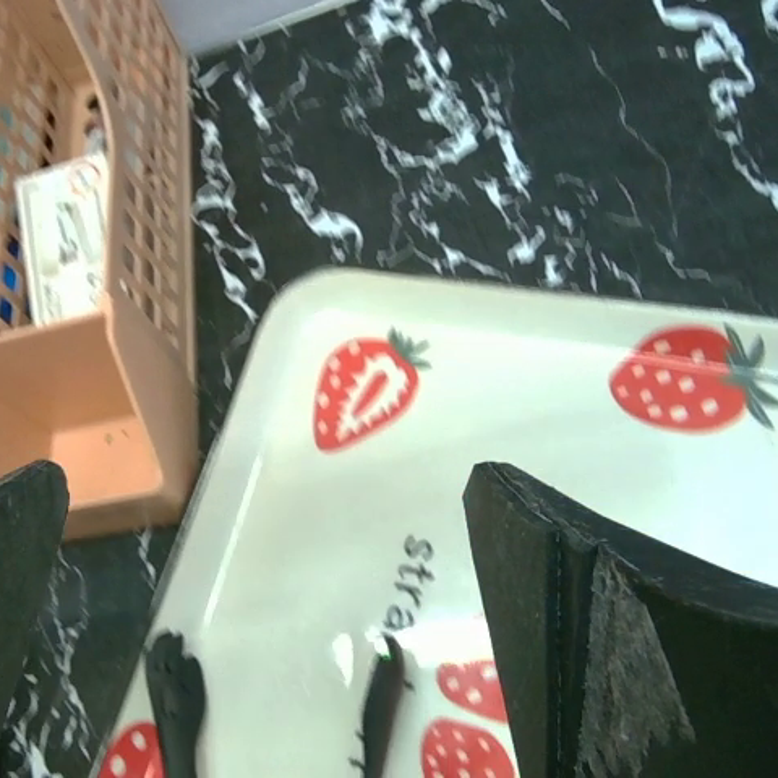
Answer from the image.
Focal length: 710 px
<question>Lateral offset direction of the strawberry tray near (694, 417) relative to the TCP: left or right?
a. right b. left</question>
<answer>a</answer>
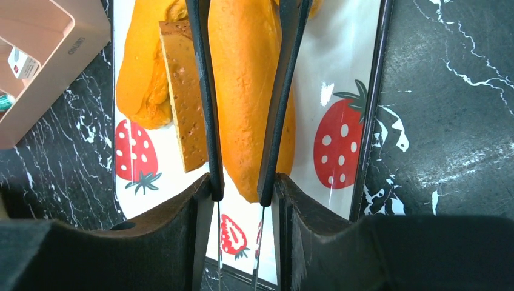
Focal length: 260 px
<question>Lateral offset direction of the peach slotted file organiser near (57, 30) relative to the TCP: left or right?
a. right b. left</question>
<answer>b</answer>
